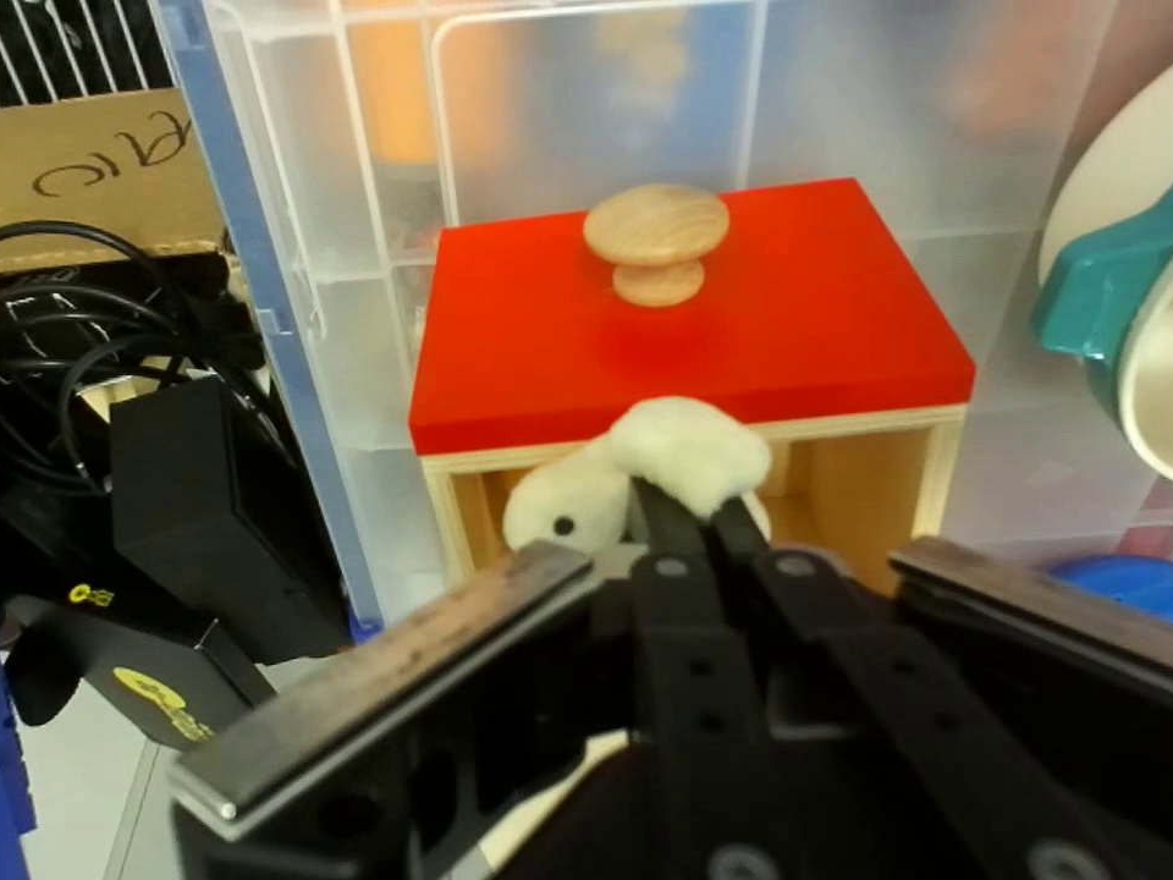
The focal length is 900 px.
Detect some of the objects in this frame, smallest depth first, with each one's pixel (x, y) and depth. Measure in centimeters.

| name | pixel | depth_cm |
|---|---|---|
| orange object | [808, 307] | 20.1 |
| orange object | [389, 45] | 23.0 |
| clear plastic storage bin | [369, 128] | 24.6 |
| black box | [214, 513] | 41.6 |
| black box | [172, 670] | 52.2 |

